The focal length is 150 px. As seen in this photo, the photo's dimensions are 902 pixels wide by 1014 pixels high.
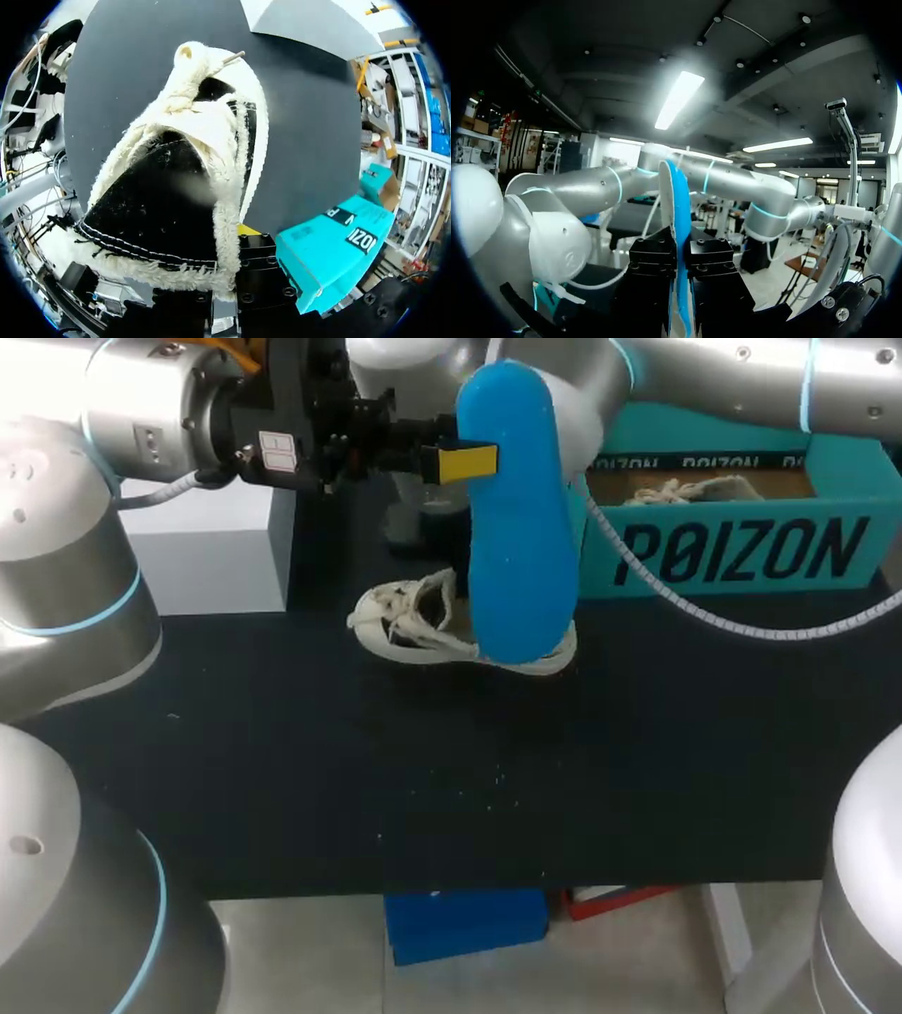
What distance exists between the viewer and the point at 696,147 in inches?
199.07

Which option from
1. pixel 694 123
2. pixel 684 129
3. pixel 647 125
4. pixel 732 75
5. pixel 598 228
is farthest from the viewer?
pixel 647 125

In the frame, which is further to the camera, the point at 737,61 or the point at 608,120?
the point at 608,120

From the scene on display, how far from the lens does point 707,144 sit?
16.718 feet

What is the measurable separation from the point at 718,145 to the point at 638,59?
3.970 m

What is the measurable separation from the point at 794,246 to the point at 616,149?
5.968 meters

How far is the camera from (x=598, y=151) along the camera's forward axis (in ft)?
15.695

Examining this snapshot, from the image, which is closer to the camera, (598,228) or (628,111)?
(598,228)

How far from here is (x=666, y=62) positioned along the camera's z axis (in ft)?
6.314

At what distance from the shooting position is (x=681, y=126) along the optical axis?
14.234ft

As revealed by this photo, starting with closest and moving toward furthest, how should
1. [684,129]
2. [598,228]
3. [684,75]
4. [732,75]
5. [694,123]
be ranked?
1. [598,228]
2. [684,75]
3. [732,75]
4. [694,123]
5. [684,129]

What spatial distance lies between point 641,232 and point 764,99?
10.029ft

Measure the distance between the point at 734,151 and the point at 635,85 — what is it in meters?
3.849

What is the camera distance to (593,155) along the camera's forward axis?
4.699m

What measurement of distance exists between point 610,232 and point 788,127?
4194 millimetres

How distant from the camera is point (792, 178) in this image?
16.177 feet

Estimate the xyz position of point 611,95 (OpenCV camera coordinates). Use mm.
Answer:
(-1688, -1892, 2986)

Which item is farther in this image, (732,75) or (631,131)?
(631,131)

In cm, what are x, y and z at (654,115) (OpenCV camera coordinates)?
(-74.2, -161.0, 392.9)

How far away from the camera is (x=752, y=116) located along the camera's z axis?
8.944 feet

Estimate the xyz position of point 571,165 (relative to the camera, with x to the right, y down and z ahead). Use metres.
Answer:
(-1.292, -0.096, 1.425)

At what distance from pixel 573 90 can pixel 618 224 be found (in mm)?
3654

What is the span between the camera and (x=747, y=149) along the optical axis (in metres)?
4.039
